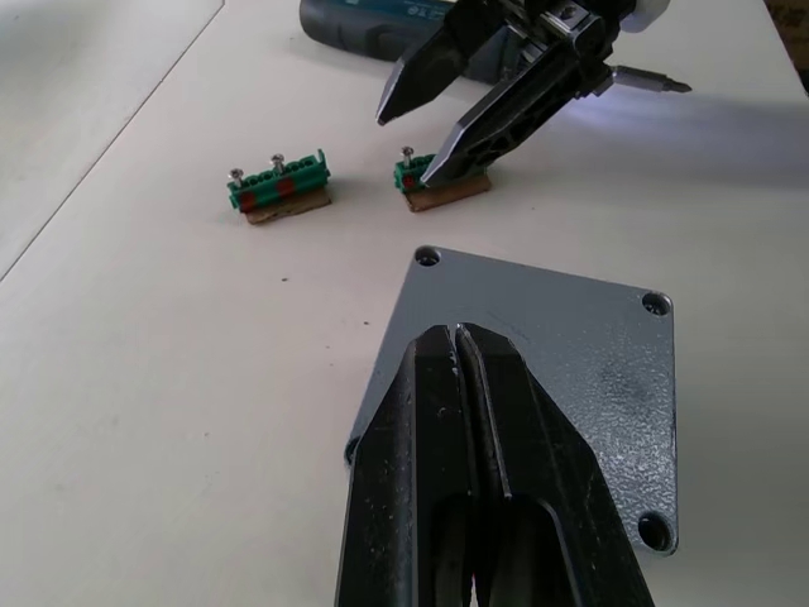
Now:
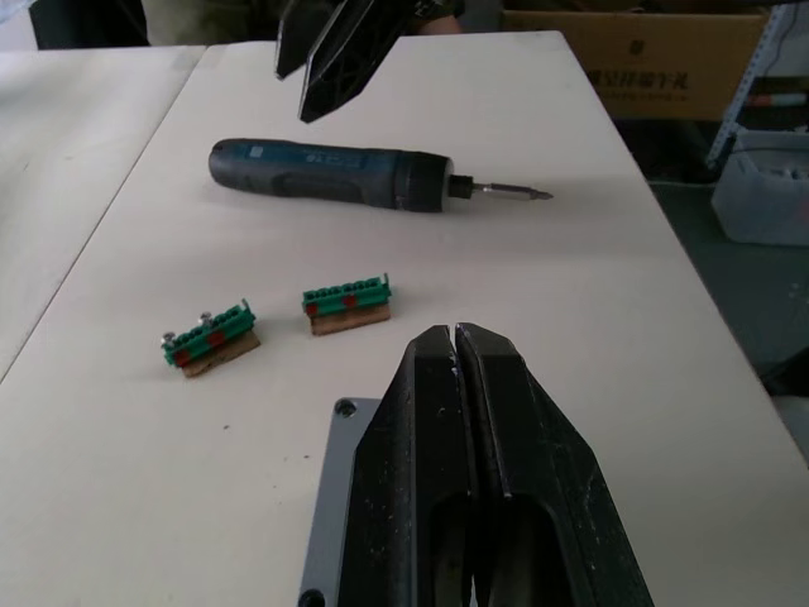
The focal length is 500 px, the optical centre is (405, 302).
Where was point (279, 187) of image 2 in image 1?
[374, 44]
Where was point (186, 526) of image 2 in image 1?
[230, 371]
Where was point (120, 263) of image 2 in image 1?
[195, 104]
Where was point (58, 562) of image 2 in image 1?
[100, 381]
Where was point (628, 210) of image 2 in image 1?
[785, 119]
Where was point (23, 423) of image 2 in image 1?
[81, 244]
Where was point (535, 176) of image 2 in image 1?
[671, 68]
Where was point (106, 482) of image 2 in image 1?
[155, 314]
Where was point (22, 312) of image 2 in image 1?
[91, 140]
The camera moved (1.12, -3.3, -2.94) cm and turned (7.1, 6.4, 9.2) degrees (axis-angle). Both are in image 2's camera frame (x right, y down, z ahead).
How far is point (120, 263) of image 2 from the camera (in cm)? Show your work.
Same point in image 1: (195, 104)
Lens distortion: small
With the camera's turn undone = (195, 104) rotated by (-7.1, -6.4, -9.2) degrees = (110, 204)
Disparity in y = 204 - 263 = -59 px
Pixels from centre = 204 - 302 = -98 px
Depth = (focal length × move down - pixels from centre × move ahead) / disparity = (500 × (-3.3) - (-98) × (-2.94)) / (-59) = (-1650 - 288.12) / (-59) = -1938.12 / (-59) = 32.8 cm
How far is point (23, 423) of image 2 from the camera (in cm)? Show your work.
Same point in image 1: (81, 244)
Lens distortion: small
With the camera's turn undone = (81, 244) rotated by (-7.1, -6.4, -9.2) degrees = (-5, 365)
Disparity in y = 365 - 423 = -58 px
Pixels from centre = 365 - 302 = 63 px
Depth = (focal length × move down - pixels from centre × move ahead) / disparity = (500 × (-3.3) - 63 × (-2.94)) / (-58) = (-1650 - (-185.22)) / (-58) = -1464.78 / (-58) = 25.3 cm
